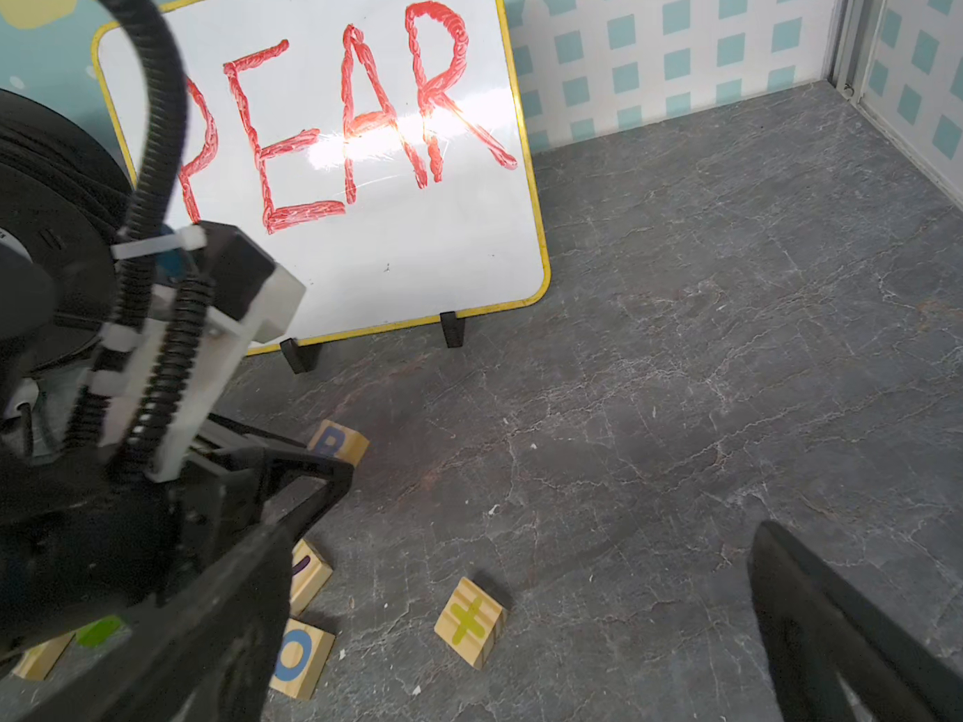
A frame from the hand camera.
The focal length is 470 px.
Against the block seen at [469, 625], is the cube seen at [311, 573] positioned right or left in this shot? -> Left
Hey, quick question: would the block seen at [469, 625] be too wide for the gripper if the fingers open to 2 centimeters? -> Yes
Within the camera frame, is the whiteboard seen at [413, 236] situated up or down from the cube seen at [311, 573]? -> Up
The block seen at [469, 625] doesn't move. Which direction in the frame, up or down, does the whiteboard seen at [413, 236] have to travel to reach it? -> Down
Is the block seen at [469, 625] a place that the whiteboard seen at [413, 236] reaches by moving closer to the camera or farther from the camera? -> Closer
